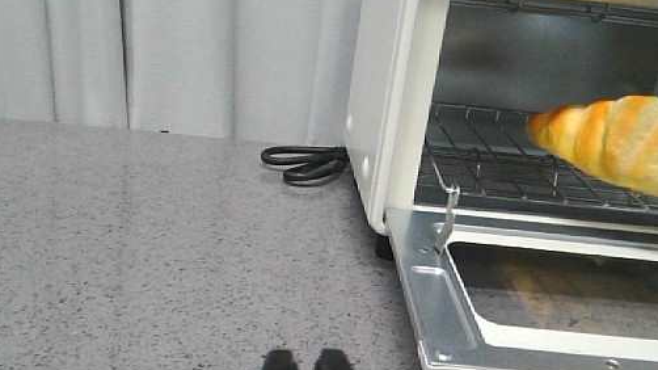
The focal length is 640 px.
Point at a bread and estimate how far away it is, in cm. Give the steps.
Location: (636, 143)
Endpoints: (622, 185), (644, 96)
Size in the image = √((644 − 622)² + (185 − 96)²) = 92 px
True size ≈ 5.5 cm
Distance from the camera = focal length × true size ÷ size in the image = 640 × 5.5 ÷ 92 = 38.3 cm
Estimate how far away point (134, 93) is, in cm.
65.7
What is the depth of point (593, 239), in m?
0.406
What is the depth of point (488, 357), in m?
0.278
